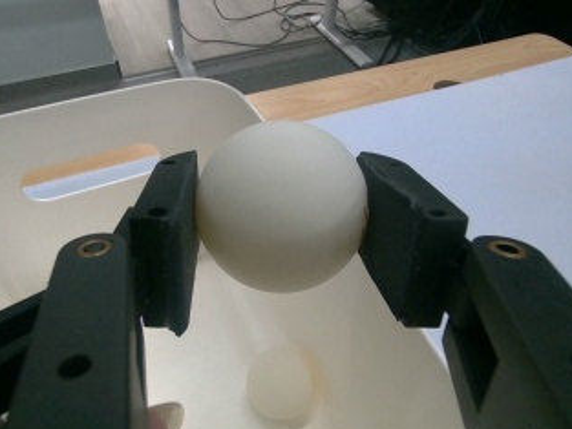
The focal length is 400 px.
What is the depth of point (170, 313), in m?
0.084
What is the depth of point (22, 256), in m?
0.259
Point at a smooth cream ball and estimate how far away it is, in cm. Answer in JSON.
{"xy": [280, 196], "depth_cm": 9.2}
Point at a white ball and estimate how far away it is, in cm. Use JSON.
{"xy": [280, 378], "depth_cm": 24.4}
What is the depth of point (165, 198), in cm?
8.6
